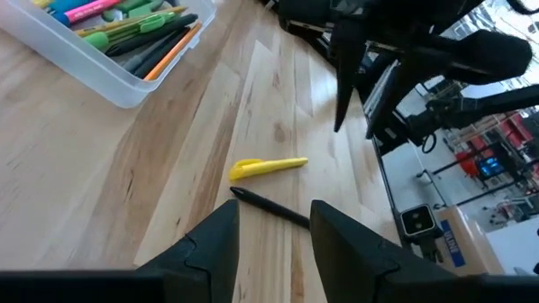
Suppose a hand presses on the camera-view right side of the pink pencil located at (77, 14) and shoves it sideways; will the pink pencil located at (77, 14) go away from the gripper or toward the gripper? Away from the gripper.
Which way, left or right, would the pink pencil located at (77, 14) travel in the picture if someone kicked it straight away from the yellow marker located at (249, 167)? Left.
